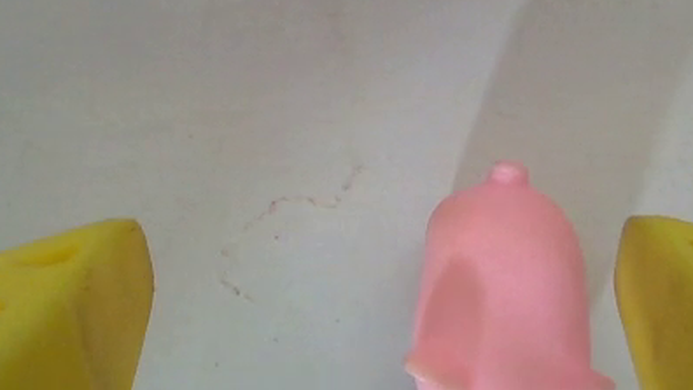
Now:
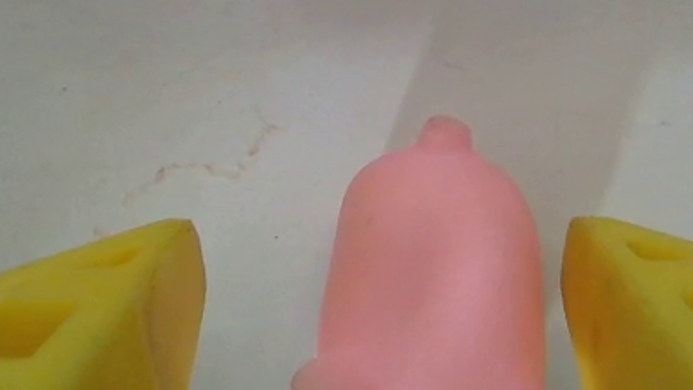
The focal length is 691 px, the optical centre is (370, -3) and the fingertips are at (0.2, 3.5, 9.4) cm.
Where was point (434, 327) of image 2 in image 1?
[508, 323]
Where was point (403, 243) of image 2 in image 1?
[481, 259]
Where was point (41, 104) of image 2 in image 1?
[171, 148]
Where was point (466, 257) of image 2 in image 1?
[530, 271]
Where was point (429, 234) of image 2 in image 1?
[499, 252]
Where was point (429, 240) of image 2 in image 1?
[500, 257]
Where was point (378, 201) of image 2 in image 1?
[457, 226]
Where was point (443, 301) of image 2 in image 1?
[514, 303]
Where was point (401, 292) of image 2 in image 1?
[481, 296]
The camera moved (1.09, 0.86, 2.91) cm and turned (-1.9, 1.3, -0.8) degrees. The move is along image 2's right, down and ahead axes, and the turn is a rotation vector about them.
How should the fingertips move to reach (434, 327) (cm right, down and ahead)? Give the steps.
In image 1: (508, 323)
Lens distortion: small
Corrected for the turn = (508, 323) rotated by (1.9, -1.3, 0.8) degrees = (486, 296)
Parallax in x = 486 − 434 = 52 px
Pixels from centre = 486 − 370 = 116 px
Depth = (focal length × move right − pixels from centre × move ahead) ÷ parallax = (691 × 1.09 − 116 × 2.91) ÷ 52 = (753.19 − 337.56) ÷ 52 = 415.63 ÷ 52 = 8.0 cm
Right of the camera = (x − centre x) × depth ÷ focal length = (434 − 370) × 8.0 ÷ 691 = 0.7 cm
Down from the camera = (y − centre y) × depth ÷ focal length = (327 − (-3)) × 8.0 ÷ 691 = 3.8 cm
From the fingertips = (right, down, depth) − fingertips = (0.7, 3.8, 8.0) − (0.2, 3.5, 9.4) = (0.5, 0.3, -1.4) cm
Is that point where the fingertips would close? yes
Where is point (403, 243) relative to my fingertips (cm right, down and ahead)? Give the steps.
In image 1: (481, 259)
Lens distortion: small
Corrected for the turn = (481, 259) rotated by (1.9, -1.3, 0.8) degrees = (460, 234)
Parallax in x = 460 − 403 = 57 px
Pixels from centre = 460 − 370 = 90 px
Depth = (focal length × move right − pixels from centre × move ahead) ÷ parallax = (691 × 1.09 − 90 × 2.91) ÷ 57 = (753.19 − 261.9) ÷ 57 = 491.29 ÷ 57 = 8.6 cm
Right of the camera = (x − centre x) × depth ÷ focal length = (403 − 370) × 8.6 ÷ 691 = 0.4 cm
Down from the camera = (y − centre y) × depth ÷ focal length = (243 − (-3)) × 8.6 ÷ 691 = 3.1 cm
From the fingertips = (right, down, depth) − fingertips = (0.4, 3.1, 8.6) − (0.2, 3.5, 9.4) = (0.2, -0.4, -0.8) cm
Is that point where the fingertips would close? yes
